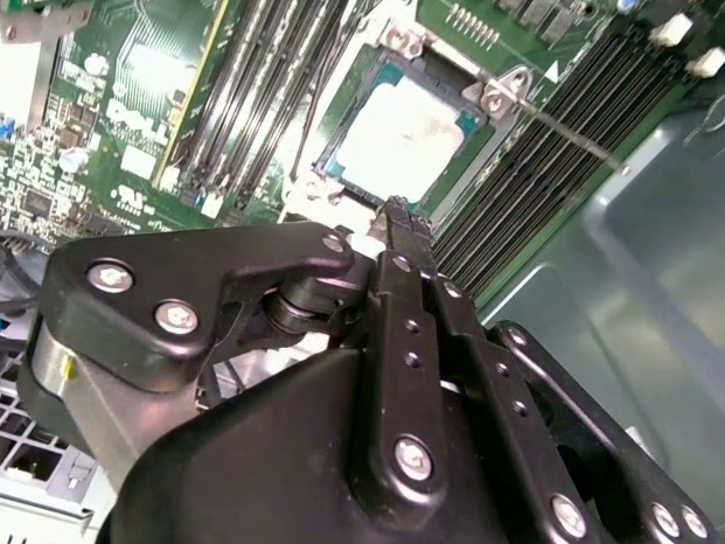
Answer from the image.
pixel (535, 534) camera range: 0.062 m.
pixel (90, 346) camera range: 0.066 m.
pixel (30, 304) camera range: 0.230 m.
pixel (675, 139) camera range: 0.192 m.
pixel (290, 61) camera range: 0.180 m.
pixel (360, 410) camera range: 0.073 m.
